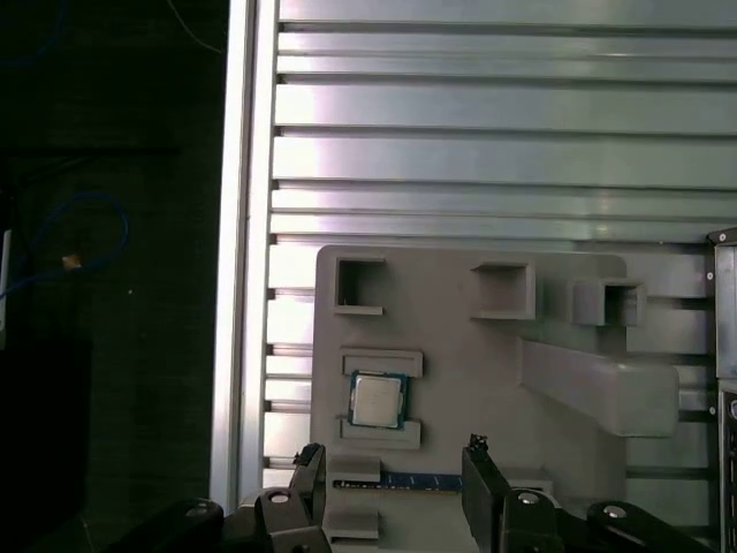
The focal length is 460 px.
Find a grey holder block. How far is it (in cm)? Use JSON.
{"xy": [630, 398], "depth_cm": 17.7}
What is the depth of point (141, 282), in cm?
120.7
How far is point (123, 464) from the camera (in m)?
1.183
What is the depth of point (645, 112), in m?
0.332
